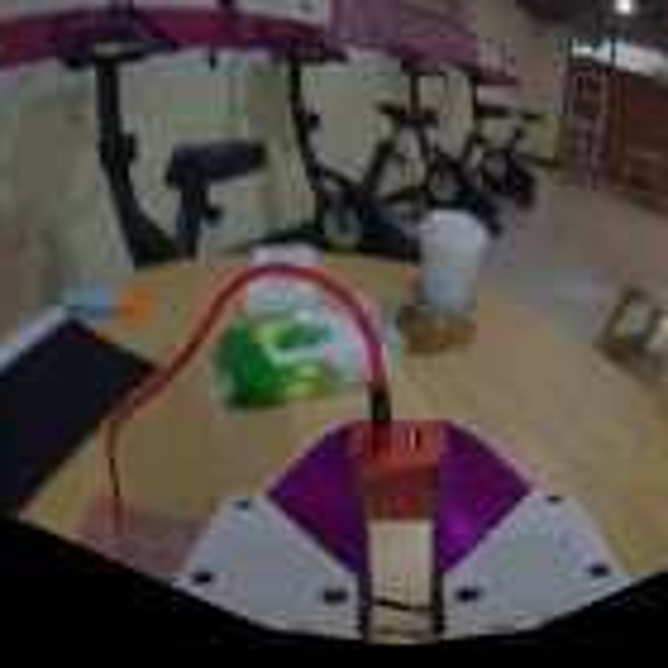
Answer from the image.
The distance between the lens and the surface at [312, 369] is 45 cm.
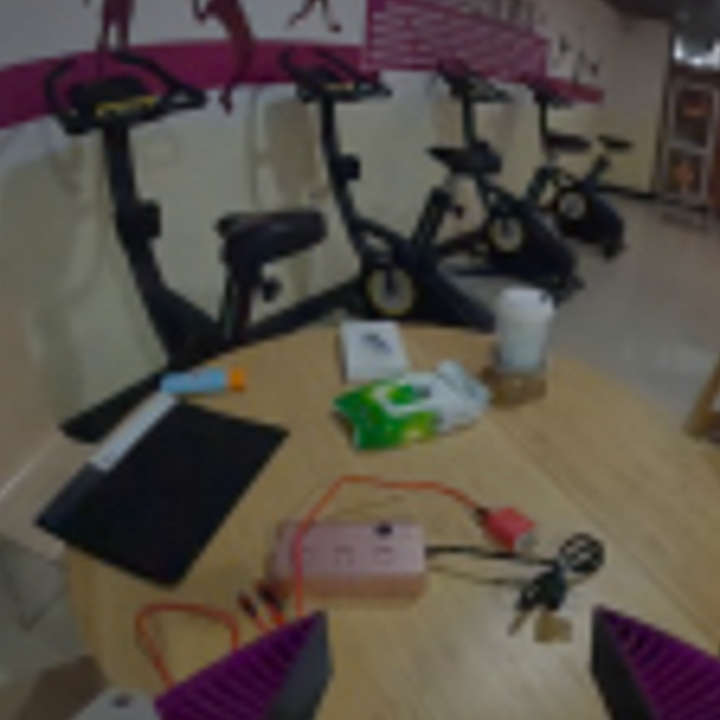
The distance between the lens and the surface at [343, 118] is 283 cm.
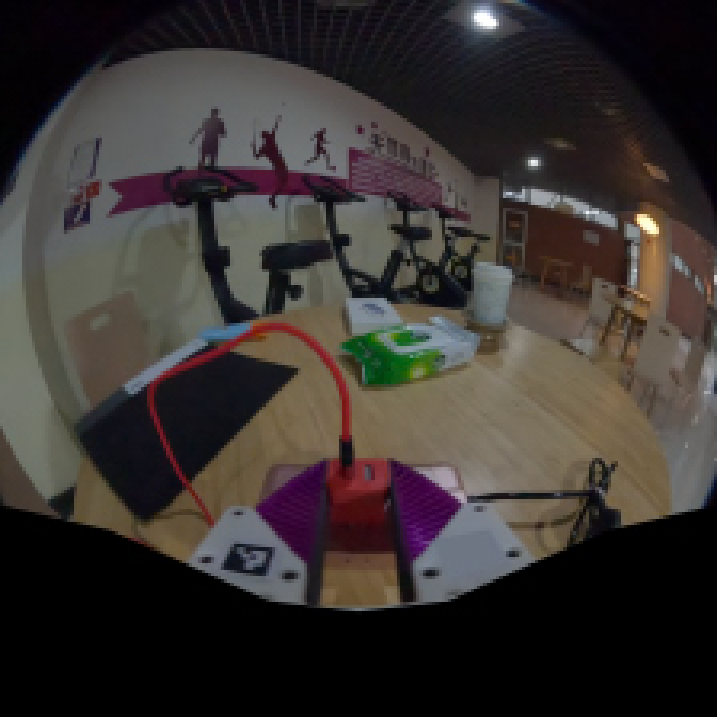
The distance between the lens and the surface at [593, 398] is 34 cm.
